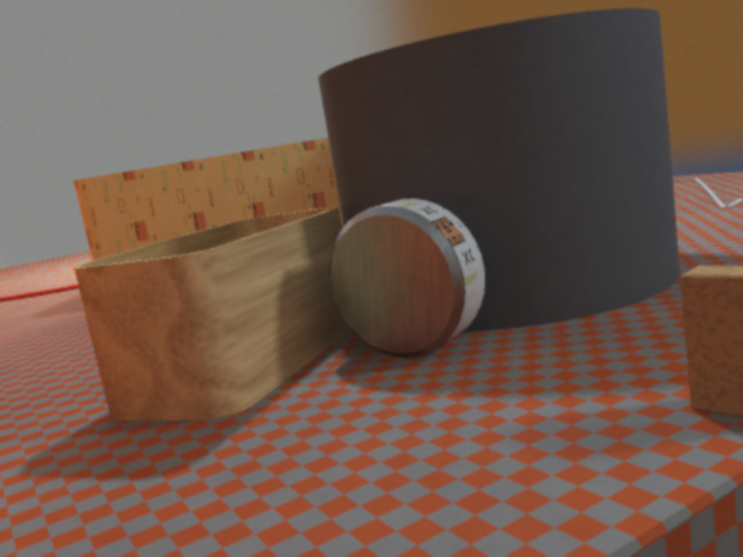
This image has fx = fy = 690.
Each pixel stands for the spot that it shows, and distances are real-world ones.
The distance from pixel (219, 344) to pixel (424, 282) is 10.8 cm.
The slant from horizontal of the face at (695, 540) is 90 degrees.
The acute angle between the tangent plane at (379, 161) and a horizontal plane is 90 degrees.
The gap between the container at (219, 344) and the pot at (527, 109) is 0.5 cm.
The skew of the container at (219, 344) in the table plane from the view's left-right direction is 69 degrees.
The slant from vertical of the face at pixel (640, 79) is 0 degrees.
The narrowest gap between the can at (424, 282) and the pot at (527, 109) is 1.7 cm.
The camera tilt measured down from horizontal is 10 degrees.
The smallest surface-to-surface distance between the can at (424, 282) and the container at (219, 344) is 1.9 cm.
